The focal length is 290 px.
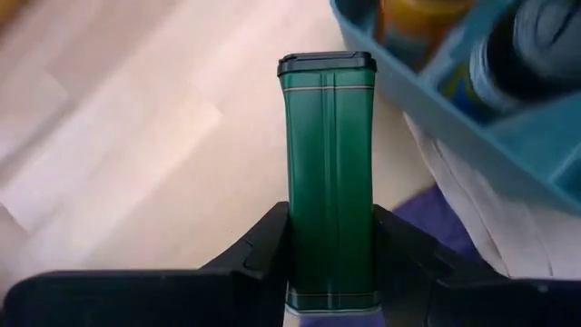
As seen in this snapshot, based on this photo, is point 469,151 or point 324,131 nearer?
point 324,131

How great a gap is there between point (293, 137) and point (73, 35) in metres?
0.269

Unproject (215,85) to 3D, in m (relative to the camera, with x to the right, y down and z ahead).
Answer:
(-0.062, -0.065, 0.236)

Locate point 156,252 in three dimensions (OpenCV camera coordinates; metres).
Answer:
(-0.111, 0.069, 0.238)

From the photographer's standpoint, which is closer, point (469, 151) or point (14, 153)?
point (469, 151)

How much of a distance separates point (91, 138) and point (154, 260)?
0.116 metres

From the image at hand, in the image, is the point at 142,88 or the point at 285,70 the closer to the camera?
the point at 285,70

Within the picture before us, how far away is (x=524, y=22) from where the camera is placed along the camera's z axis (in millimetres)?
111

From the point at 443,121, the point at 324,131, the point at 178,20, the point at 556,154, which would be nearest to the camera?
the point at 324,131

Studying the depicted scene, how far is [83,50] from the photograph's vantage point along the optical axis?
248 mm

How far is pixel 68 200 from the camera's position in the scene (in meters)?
0.246

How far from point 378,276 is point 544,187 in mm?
101

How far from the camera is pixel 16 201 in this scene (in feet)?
0.822

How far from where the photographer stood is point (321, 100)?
3.36 inches

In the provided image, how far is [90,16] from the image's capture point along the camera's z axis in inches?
9.76

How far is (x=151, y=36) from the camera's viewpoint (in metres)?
0.242

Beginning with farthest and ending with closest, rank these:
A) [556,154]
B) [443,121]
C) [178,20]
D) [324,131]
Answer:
[178,20] > [556,154] > [443,121] > [324,131]

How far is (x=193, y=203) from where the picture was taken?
0.774 feet

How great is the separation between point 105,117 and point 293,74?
22.4 cm

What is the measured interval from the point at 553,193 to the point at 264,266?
139 millimetres

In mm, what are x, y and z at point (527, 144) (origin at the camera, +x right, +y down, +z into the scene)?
(164, -15, 202)

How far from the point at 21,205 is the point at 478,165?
359 millimetres

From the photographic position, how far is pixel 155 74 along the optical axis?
0.241m
